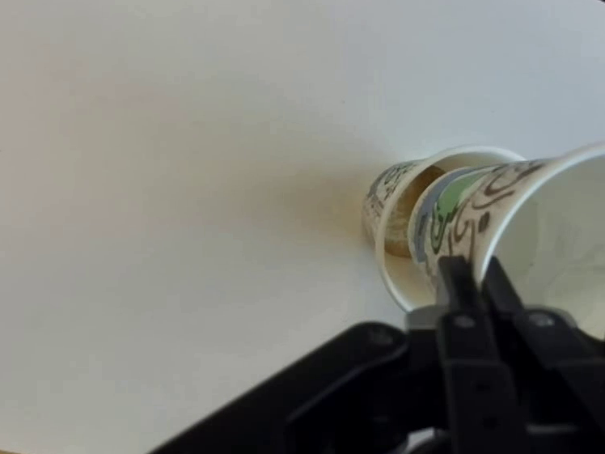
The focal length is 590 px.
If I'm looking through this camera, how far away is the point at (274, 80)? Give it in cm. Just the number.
35.0

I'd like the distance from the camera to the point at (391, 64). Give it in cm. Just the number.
35.4

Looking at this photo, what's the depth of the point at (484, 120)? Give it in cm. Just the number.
36.4

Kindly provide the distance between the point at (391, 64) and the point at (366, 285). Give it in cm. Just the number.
13.8

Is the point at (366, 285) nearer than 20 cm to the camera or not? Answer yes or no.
no

